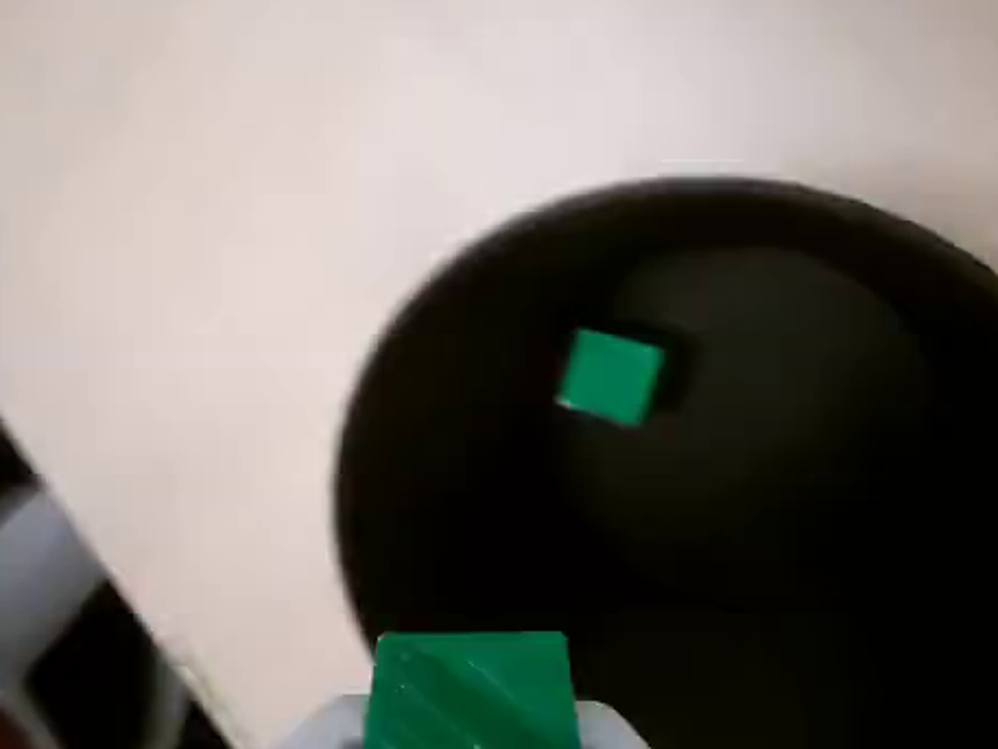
Is the green block seen at [612, 372] more than 4 cm in width? -> Nope
Looking at the picture, would you say the green block seen at [612, 372] is left or right of the black pot seen at [835, 577]? -> Left
To head to the green block seen at [612, 372], should the black pot seen at [835, 577] move down or up in the image? -> Up
